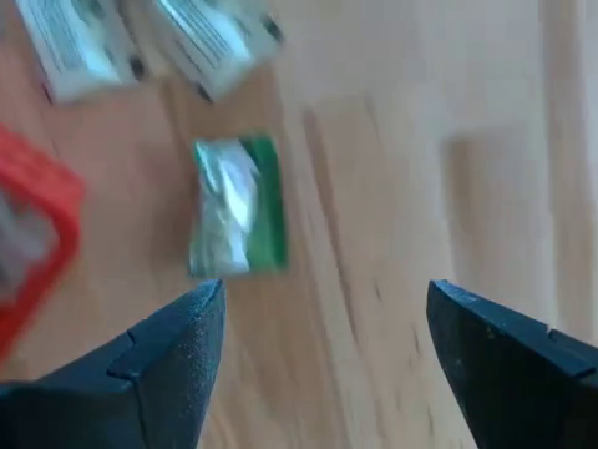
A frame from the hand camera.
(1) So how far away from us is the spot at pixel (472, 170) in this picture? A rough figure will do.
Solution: ~15 centimeters
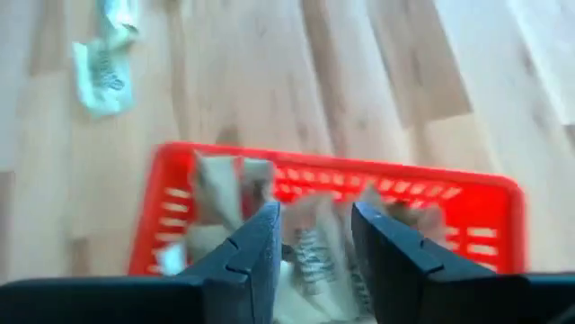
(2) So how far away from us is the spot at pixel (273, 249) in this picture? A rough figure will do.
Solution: ~8 centimeters
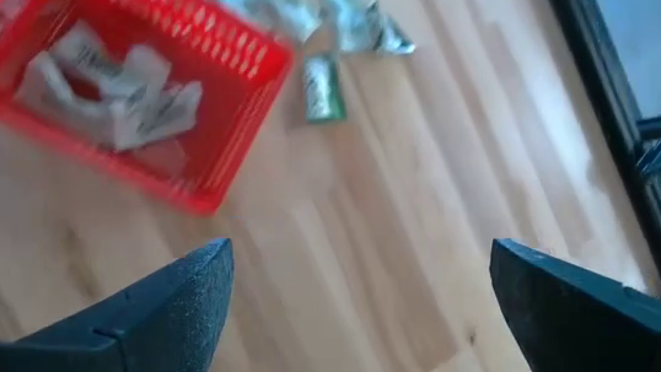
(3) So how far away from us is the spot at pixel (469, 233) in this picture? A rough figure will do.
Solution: ~34 centimeters
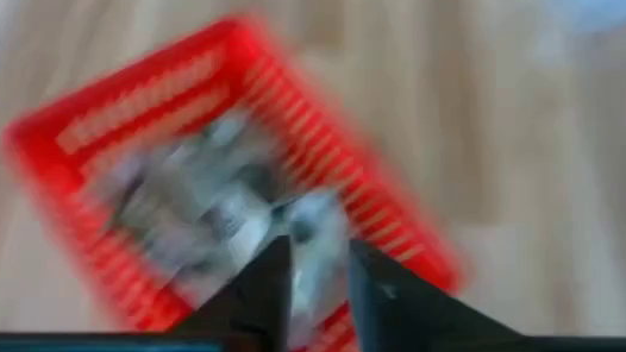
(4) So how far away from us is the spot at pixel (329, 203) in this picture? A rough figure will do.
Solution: ~18 centimeters
